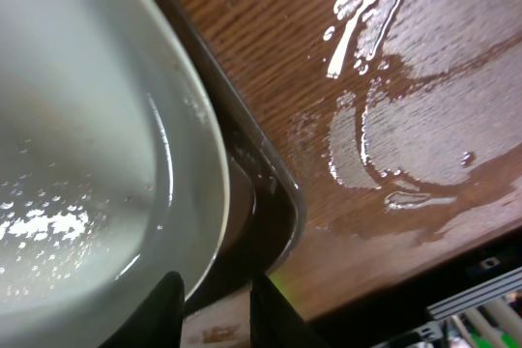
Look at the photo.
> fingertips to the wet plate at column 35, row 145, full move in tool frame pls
1.9 in left; 1.7 in up; 0.3 in forward
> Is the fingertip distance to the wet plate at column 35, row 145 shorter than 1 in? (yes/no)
No
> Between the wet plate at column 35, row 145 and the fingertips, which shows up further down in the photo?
The fingertips
